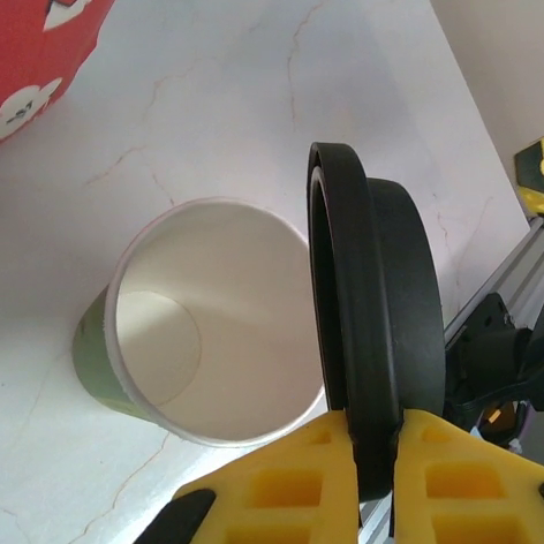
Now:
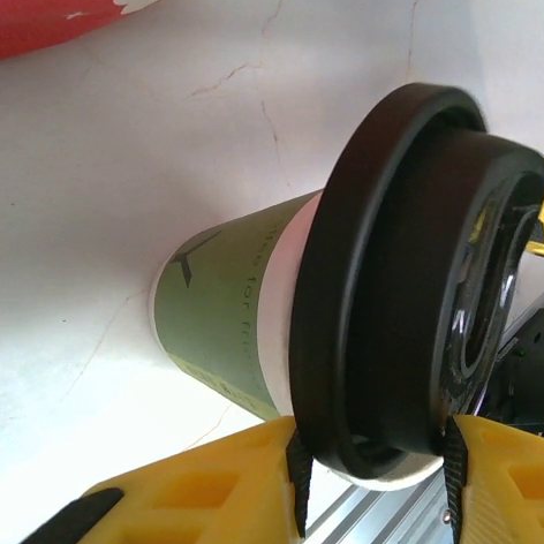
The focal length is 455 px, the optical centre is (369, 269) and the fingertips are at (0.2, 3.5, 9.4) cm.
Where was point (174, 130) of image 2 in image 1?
[75, 215]
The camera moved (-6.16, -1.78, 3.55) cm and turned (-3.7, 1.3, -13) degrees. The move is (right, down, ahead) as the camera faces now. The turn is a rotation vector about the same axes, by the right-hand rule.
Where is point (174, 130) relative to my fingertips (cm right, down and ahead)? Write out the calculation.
Same point in image 1: (75, 215)
Lens distortion: small
Without the rotation = (75, 215) rotated by (3.7, -1.3, 13) degrees = (80, 116)
Disparity in x = 80 − 174 = -94 px
Pixels from centre = 80 − 369 = -289 px
Depth = (focal length × move right − pixels from centre × move ahead) ÷ disparity = (455 × (-6.16) − (-289) × 3.55) ÷ (-94) = (-2802.8 − (-1025.95)) ÷ (-94) = -1776.85 ÷ (-94) = 18.9 cm
Right of the camera = (x − centre x) × depth ÷ focal length = (174 − 369) × 18.9 ÷ 455 = -8.1 cm
Down from the camera = (y − centre y) × depth ÷ focal length = (130 − 269) × 18.9 ÷ 455 = -5.8 cm
From the fingertips = (right, down, depth) − fingertips = (-8.1, -5.8, 18.9) − (0.2, 3.5, 9.4) = (-8.3, -9.3, 9.5) cm
Between the fingers? no
